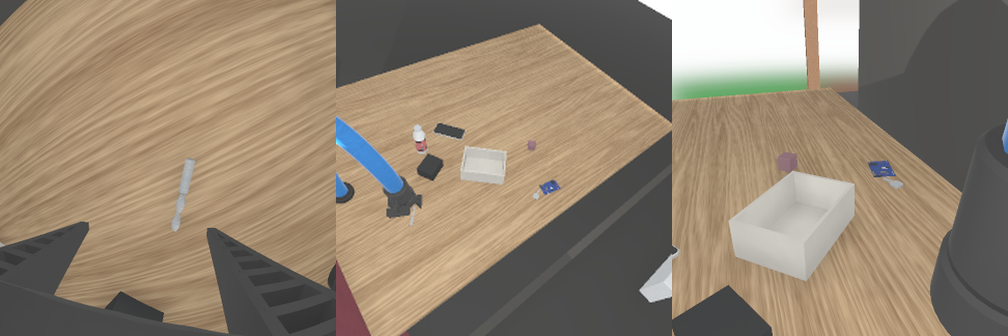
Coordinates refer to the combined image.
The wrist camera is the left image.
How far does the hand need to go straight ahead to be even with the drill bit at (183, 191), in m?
0.11 m

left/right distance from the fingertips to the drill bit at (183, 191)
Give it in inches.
1 in to the right

